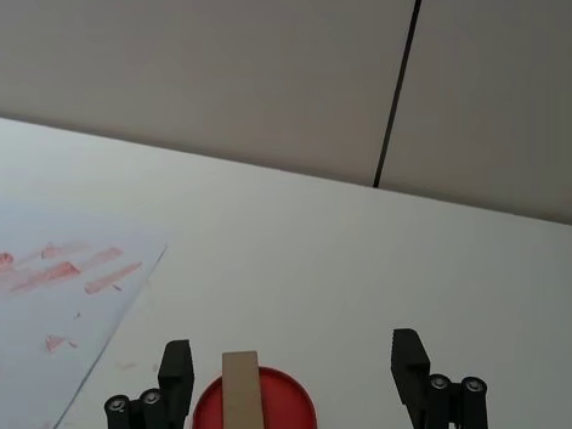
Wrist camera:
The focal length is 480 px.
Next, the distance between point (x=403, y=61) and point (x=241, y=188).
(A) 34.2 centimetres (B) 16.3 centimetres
(B)
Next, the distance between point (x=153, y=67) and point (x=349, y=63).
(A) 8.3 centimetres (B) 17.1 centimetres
(B)
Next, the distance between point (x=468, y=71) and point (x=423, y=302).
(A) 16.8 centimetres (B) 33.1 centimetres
(A)
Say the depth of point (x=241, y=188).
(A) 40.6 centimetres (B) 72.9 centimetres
(A)
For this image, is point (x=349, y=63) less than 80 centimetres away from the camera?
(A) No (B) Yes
(B)
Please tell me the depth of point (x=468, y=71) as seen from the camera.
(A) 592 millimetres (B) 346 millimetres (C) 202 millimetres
(B)
